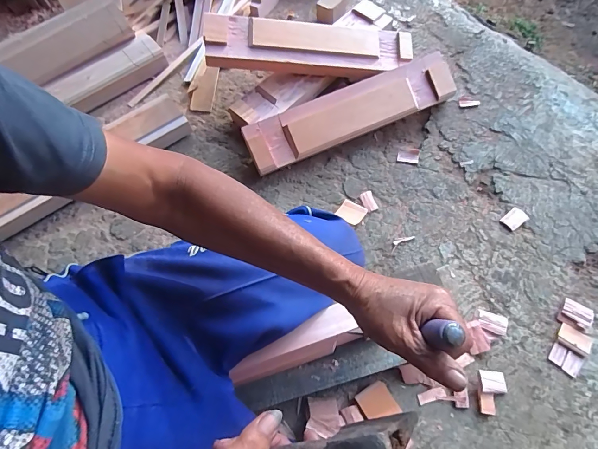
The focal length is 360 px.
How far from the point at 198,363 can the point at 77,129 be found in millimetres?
294

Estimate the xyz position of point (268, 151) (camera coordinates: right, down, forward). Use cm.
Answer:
(-6.7, -16.1, 79.8)

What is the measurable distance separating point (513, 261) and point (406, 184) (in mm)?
264

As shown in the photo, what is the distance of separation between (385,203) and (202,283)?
48.3 centimetres

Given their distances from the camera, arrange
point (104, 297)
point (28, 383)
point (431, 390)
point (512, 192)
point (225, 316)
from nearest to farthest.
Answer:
point (28, 383), point (104, 297), point (225, 316), point (431, 390), point (512, 192)

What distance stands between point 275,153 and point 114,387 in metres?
0.577

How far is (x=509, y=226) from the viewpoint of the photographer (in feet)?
2.472

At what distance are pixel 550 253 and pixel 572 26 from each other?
33.89 inches

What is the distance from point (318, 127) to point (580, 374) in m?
0.676

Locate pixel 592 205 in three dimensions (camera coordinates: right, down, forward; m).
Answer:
(0.610, -0.038, 0.759)

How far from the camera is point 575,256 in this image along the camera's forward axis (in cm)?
72.2

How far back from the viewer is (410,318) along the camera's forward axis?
0.322 meters

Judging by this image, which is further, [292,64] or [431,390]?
[292,64]

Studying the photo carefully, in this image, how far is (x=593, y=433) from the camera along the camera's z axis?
594 millimetres

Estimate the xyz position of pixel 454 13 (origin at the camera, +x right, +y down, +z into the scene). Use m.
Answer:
(0.447, -0.605, 1.046)

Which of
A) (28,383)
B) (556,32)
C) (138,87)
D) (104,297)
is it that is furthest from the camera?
(556,32)

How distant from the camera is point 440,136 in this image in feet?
2.849

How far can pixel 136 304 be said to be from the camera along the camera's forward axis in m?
0.425

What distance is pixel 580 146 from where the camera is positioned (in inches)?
32.25

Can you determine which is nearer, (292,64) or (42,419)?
(42,419)

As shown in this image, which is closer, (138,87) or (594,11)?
(138,87)

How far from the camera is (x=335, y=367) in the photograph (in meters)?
0.604

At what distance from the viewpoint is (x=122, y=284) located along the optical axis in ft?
1.408
